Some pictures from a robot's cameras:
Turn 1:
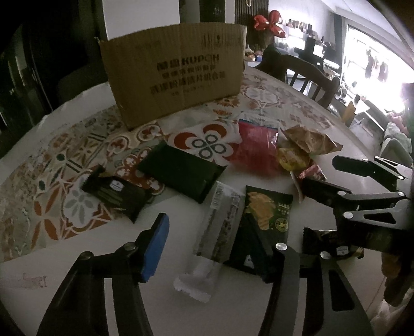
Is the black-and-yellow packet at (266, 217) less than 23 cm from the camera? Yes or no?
Yes
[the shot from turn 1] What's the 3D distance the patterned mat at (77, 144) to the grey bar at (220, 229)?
28 cm
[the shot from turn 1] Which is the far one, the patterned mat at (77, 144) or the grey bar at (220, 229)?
The patterned mat
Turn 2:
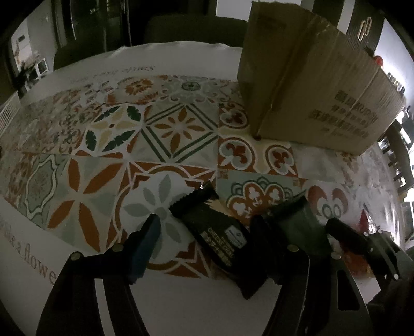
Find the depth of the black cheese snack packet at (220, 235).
11 cm
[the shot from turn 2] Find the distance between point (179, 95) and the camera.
20 cm
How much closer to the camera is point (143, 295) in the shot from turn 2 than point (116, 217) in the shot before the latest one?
5 cm
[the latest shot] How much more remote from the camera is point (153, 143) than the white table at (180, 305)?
7 cm
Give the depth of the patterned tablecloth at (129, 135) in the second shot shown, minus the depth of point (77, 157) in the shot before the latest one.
-4 cm
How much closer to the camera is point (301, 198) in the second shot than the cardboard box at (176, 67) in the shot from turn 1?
6 cm
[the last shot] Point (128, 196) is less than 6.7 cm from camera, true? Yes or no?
No
